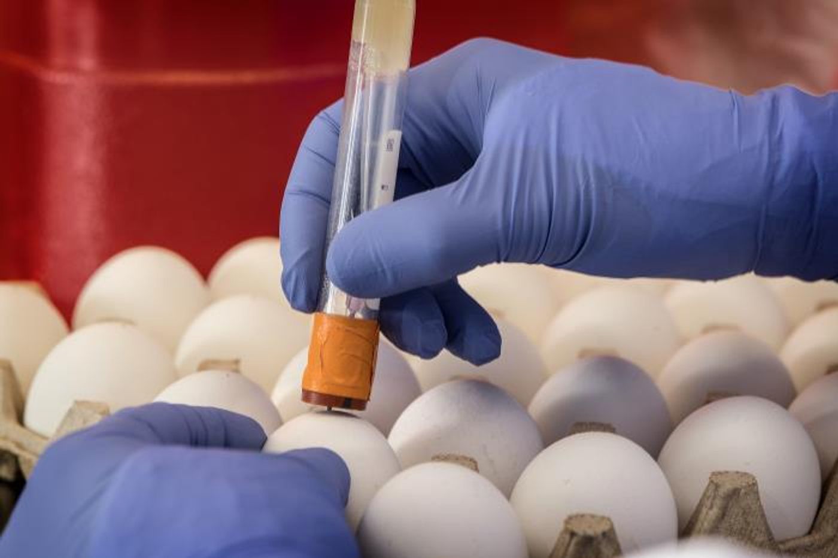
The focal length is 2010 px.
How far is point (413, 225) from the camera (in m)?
0.542
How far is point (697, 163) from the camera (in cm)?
58.1
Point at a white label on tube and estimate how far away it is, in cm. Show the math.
Pixel: (387, 167)
Edge pixels: (379, 206), (393, 130)
Size in pixels = sqrt((393 - 379)^2 + (206 - 130)^2) = 77 px
Physical size ≈ 2.2 cm
Depth = focal length * physical size / size in pixels = 2010 * 2.2 / 77 = 57.4 cm
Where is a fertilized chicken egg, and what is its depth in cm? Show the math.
Pixel: (747, 452)
Edge pixels: (673, 432), (819, 486)
Size in pixels = sqrt((819 - 673)^2 + (486 - 432)^2) = 156 px
Physical size ≈ 4.4 cm
Depth = focal length * physical size / size in pixels = 2010 * 4.4 / 156 = 56.7 cm
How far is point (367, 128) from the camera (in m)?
0.566
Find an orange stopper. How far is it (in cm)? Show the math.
Pixel: (340, 362)
Edge pixels: (332, 406), (349, 318)
Size in pixels = sqrt((349 - 332)^2 + (406 - 318)^2) = 90 px
Physical size ≈ 2.4 cm
Depth = focal length * physical size / size in pixels = 2010 * 2.4 / 90 = 53.6 cm
